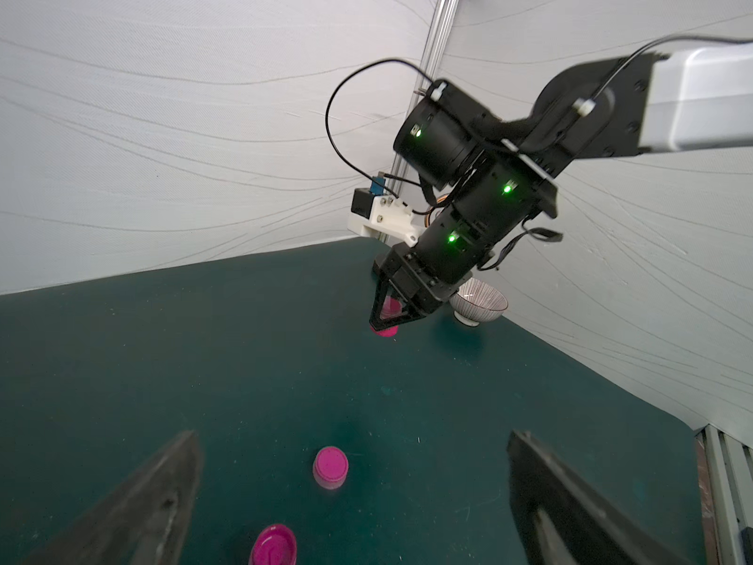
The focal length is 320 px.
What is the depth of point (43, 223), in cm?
39.2
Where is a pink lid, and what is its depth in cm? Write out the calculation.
Location: (275, 544)
Endpoints: (254, 544), (296, 544)
Span in pixels = 296 - 254 = 42 px
Actual span ~ 2.9 cm
Distance from the camera = focal length * actual span / span in pixels = 320 * 2.9 / 42 = 22.1 cm
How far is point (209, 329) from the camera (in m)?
0.43
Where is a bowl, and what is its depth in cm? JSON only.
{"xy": [479, 302], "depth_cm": 61.4}
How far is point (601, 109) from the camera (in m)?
0.19
